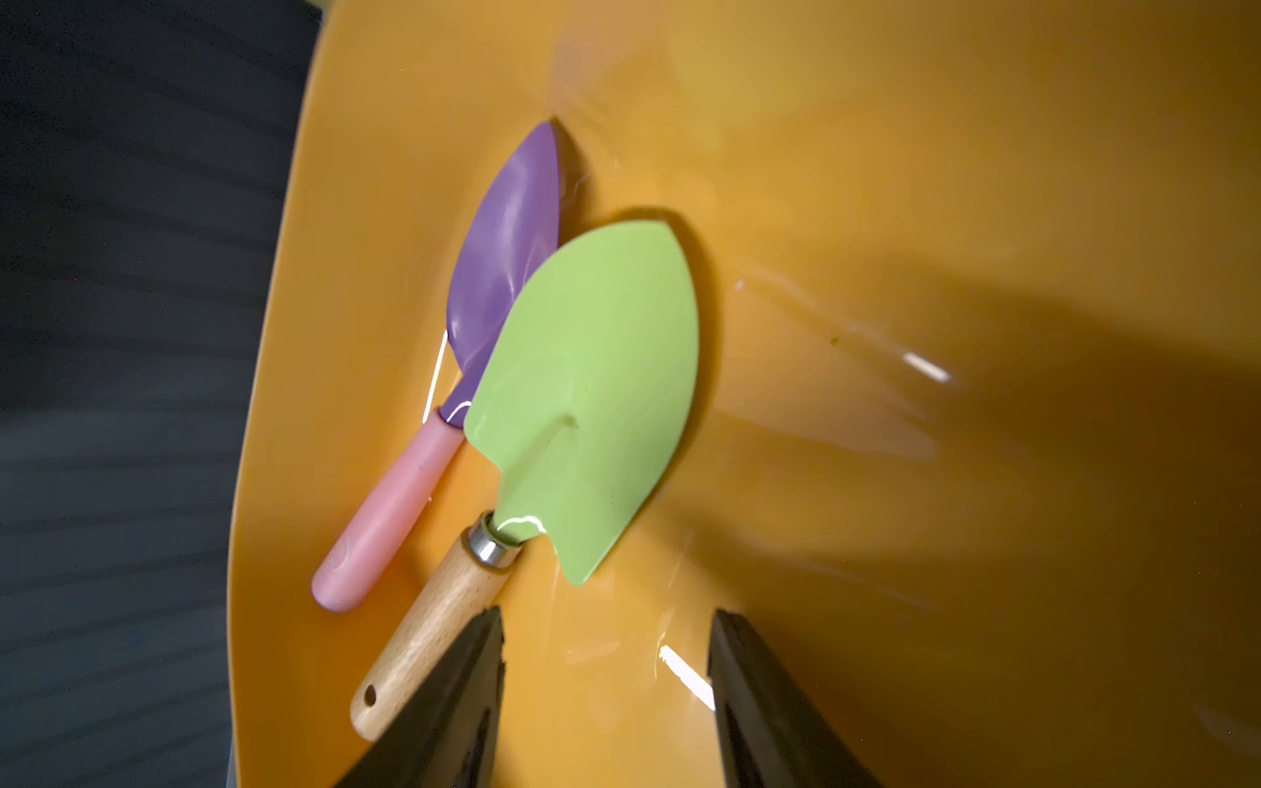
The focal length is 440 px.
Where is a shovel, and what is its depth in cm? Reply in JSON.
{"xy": [509, 241], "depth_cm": 15.1}
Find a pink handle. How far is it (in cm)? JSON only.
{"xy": [374, 534], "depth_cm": 19.2}
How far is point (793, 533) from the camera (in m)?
0.095
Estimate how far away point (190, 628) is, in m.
0.485
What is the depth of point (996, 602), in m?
0.073
